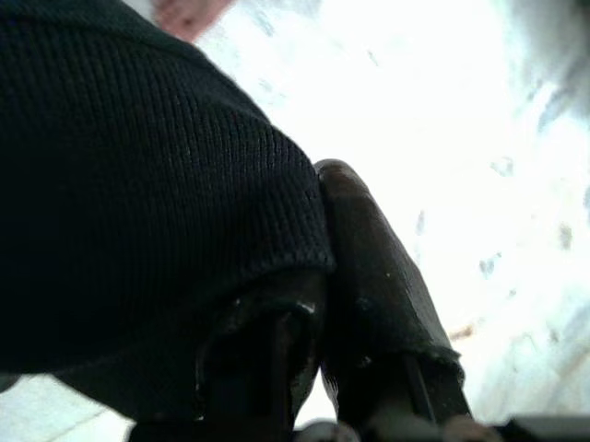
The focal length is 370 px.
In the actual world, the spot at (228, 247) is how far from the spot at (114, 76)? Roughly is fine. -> 0.03 m
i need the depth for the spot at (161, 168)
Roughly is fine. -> 0.06 m
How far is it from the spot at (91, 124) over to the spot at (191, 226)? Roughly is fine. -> 0.02 m
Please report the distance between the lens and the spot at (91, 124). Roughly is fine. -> 0.06 m
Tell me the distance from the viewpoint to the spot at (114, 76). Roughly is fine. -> 0.06 m
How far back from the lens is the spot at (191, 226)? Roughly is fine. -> 0.06 m
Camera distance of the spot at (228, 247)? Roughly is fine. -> 0.06 m
